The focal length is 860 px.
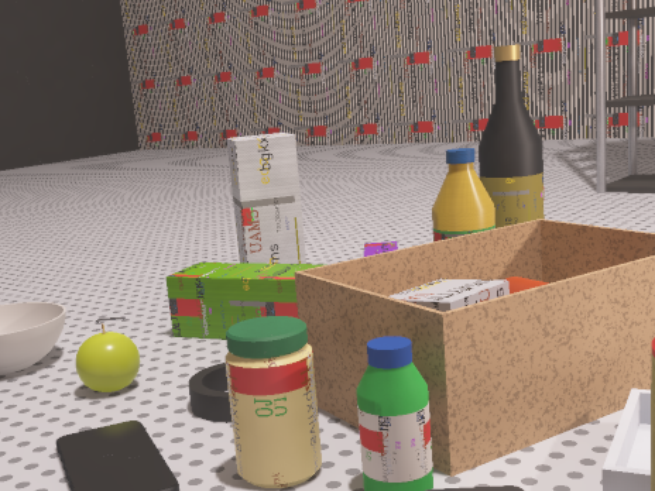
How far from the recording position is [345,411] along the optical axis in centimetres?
71.6

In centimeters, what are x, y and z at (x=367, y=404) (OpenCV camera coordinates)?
(2.7, 10.6, 56.8)

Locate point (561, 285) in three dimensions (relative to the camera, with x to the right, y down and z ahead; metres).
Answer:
(0.174, 0.030, 0.641)

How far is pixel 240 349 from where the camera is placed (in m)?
0.59

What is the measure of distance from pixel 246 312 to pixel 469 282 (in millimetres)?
305

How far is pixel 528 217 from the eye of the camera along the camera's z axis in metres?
1.03

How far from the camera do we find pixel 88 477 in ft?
2.07

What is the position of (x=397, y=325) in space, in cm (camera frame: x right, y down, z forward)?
(5.1, 5.9, 63.0)

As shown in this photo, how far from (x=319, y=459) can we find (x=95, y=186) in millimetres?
2312

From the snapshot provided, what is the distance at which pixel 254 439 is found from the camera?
59.7 cm

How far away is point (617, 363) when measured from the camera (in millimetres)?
687

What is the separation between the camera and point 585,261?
856 millimetres

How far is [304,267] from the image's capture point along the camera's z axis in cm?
98.1

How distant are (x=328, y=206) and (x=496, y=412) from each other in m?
1.33

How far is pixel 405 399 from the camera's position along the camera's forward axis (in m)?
0.56
